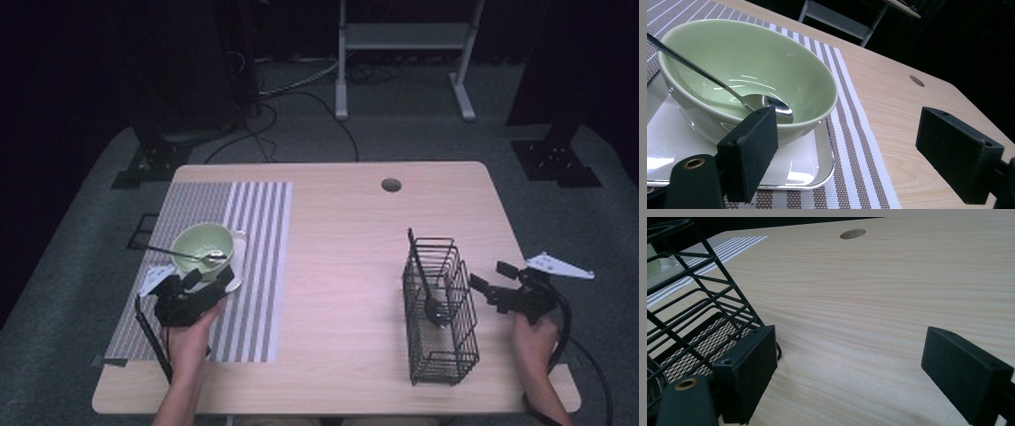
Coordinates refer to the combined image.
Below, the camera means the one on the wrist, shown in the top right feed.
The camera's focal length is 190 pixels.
how far away is the striped mat at (859,173) from the camera in this shot
Use cm.
About 19.4 centimeters.
Given the white square tray at (672,143) and the green bowl at (747,74), return the one farther from the camera.
The green bowl.
What's the distance to point (874,80) from the camera position (cm)?
About 38.5 centimeters.
Judging from the image, how far is the polished metal spoon at (757,102) from point (751,81) (cm)?
About 3.4 centimeters.
hey which is further back, the polished metal spoon at (757,102) or point (870,124)
Point (870,124).
What's the distance between the green bowl at (747,74) and the white square tray at (672,143) (cm)?
About 8.5 centimeters.
Kindly provide the distance between the striped mat at (859,173) and point (833,29). Use cm.
About 243.6 centimeters.
Which lies at the greater depth: point (789,42) or point (833,29)?
Point (833,29).
